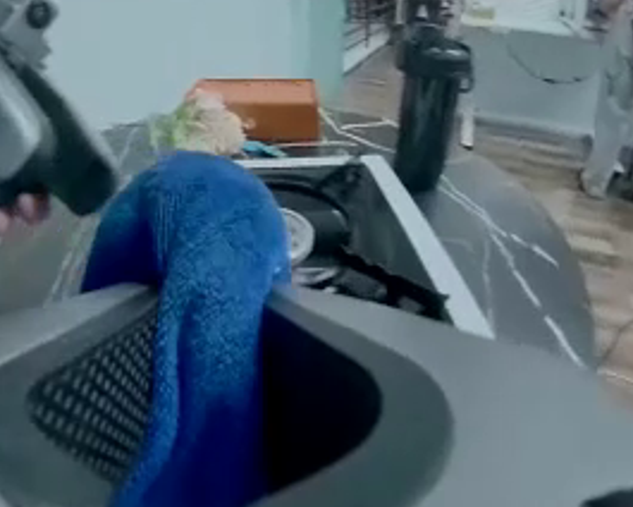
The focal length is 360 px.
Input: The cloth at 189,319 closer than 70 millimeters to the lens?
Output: No
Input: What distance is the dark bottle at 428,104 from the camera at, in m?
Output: 0.436 meters
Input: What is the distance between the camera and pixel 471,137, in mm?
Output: 2302 millimeters
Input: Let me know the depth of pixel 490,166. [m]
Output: 0.570 meters
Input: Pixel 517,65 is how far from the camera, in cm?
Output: 201.0 centimeters
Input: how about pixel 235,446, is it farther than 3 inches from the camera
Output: Yes
